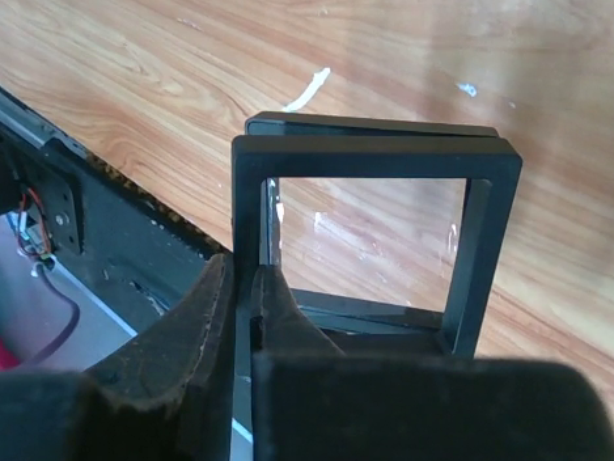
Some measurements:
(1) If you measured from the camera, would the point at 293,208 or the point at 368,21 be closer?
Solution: the point at 368,21
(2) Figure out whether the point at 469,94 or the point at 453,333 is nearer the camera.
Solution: the point at 453,333
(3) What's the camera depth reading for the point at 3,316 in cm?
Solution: ~68.4 cm
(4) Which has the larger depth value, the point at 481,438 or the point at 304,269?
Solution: the point at 304,269
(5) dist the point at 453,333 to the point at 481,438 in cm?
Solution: ~13.5 cm
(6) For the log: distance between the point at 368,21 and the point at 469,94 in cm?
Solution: ~4.6 cm
